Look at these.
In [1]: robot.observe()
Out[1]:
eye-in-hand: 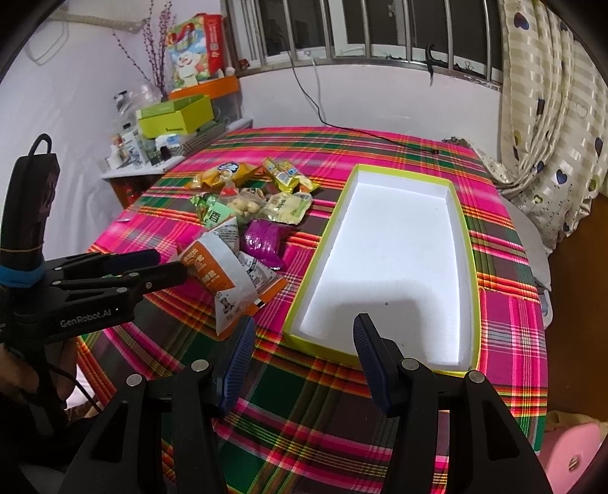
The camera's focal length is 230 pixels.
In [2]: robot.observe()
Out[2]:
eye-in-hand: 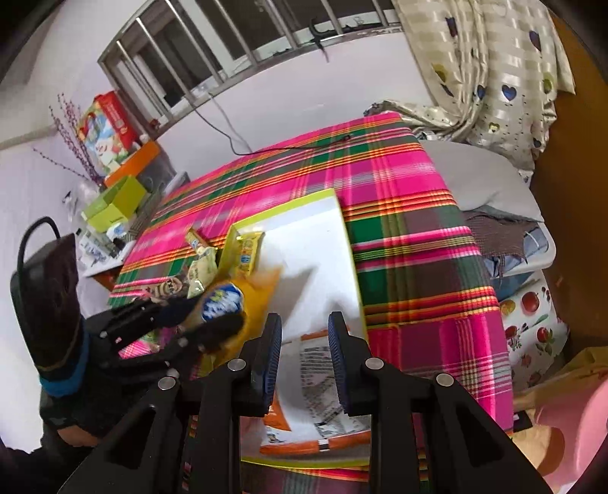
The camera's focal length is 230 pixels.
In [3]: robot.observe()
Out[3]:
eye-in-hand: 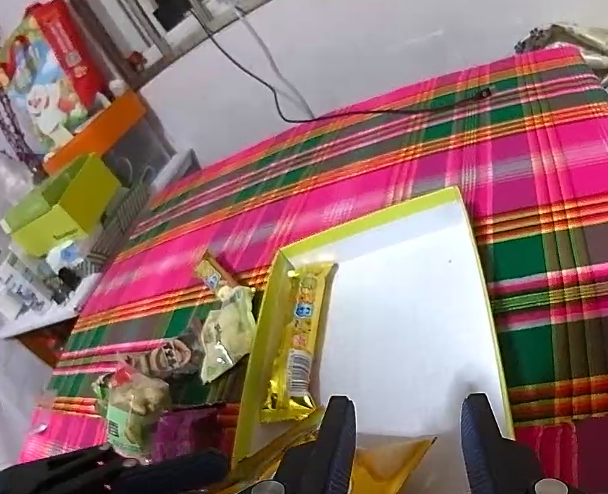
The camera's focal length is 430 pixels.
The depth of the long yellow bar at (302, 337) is 28 centimeters.
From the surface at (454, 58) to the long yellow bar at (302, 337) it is 64 centimeters.
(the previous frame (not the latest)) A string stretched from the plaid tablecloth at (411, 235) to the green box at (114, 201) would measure 81 centimeters.
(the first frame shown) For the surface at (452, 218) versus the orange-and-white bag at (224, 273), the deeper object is the surface at (452, 218).
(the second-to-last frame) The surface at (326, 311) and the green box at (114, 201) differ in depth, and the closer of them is the surface at (326, 311).
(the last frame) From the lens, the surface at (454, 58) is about 70 centimeters away.
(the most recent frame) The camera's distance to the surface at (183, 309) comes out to 45 centimeters.
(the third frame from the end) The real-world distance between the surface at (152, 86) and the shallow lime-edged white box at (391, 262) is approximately 116 centimeters.
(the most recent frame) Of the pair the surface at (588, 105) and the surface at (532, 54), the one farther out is the surface at (532, 54).
